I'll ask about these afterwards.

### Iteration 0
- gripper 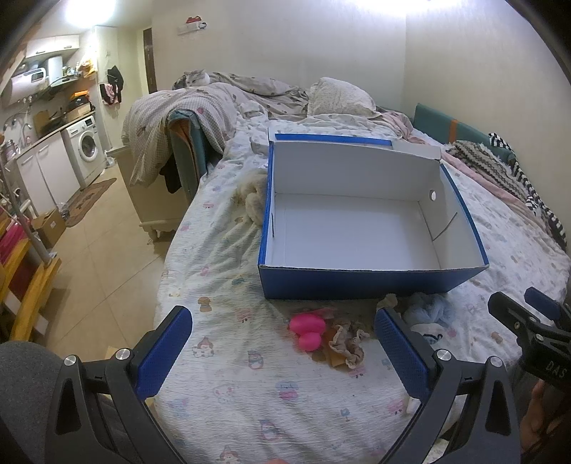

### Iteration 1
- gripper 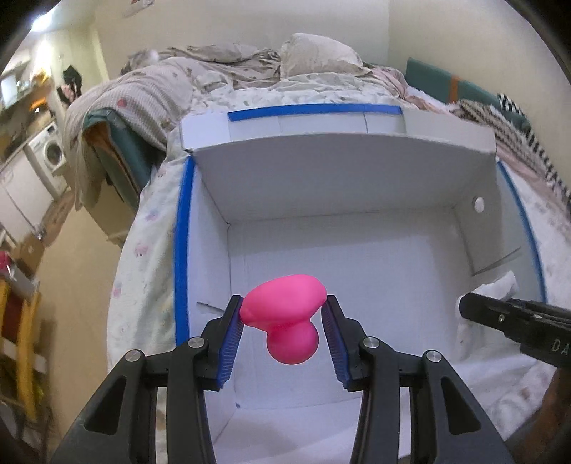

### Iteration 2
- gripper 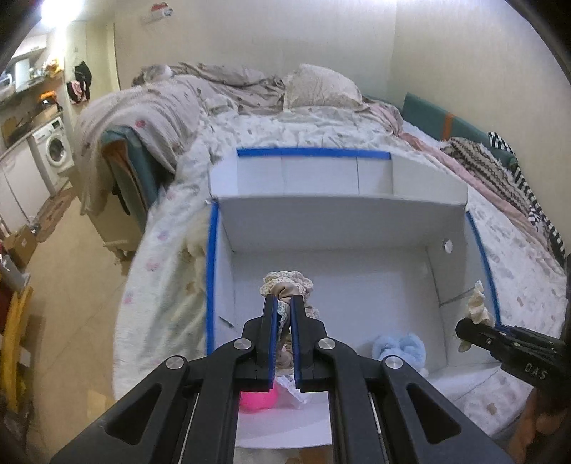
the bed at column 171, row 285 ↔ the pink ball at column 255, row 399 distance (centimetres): 21
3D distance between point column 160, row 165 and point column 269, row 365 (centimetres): 56
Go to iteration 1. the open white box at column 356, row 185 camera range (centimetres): 21
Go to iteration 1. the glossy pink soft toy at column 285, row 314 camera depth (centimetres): 9
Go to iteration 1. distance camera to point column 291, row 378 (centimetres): 19
